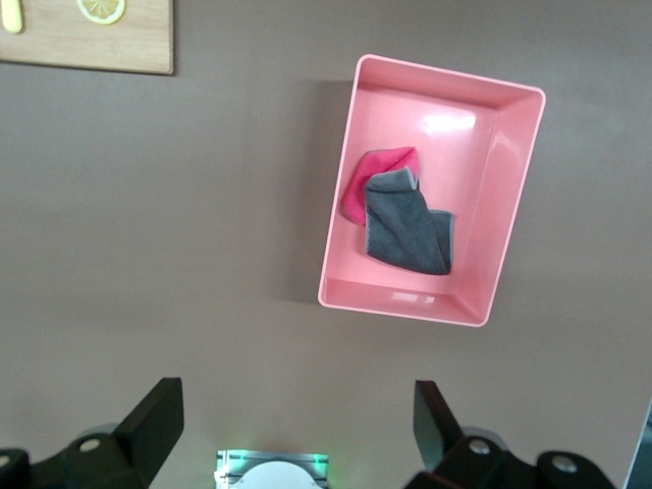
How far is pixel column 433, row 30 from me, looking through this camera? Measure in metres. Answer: 0.558 m
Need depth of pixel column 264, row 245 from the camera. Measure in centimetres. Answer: 61.0 cm
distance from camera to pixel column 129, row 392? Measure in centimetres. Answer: 64.7 cm
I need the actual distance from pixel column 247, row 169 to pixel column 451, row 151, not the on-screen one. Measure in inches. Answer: 12.2 in
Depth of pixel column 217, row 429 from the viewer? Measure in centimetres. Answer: 67.1 cm
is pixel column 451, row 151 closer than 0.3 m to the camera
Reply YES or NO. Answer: NO
